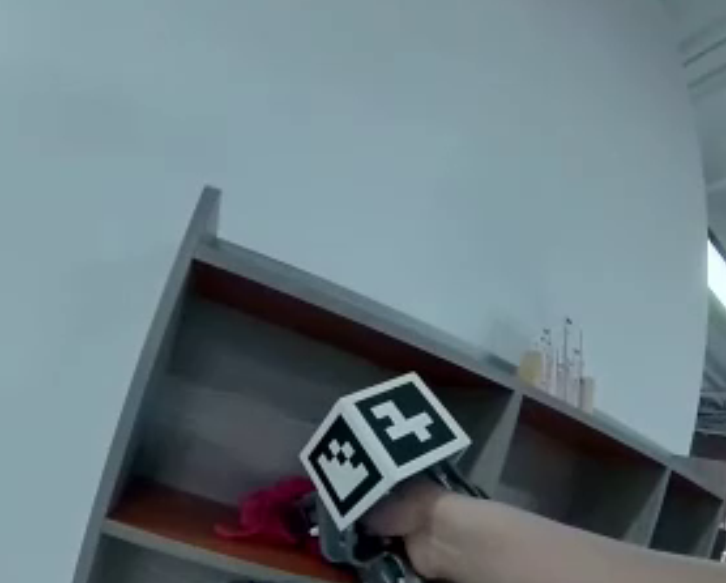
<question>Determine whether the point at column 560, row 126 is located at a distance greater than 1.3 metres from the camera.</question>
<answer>no</answer>
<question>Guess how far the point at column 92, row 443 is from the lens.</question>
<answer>0.312 metres, roughly.</answer>
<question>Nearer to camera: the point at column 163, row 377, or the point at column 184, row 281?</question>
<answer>Going with the point at column 184, row 281.</answer>
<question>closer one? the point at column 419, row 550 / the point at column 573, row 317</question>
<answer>the point at column 419, row 550</answer>
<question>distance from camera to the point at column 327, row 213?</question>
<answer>Maybe 0.472 metres.</answer>
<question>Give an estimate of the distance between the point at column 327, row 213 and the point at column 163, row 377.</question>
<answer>Approximately 0.264 metres.</answer>
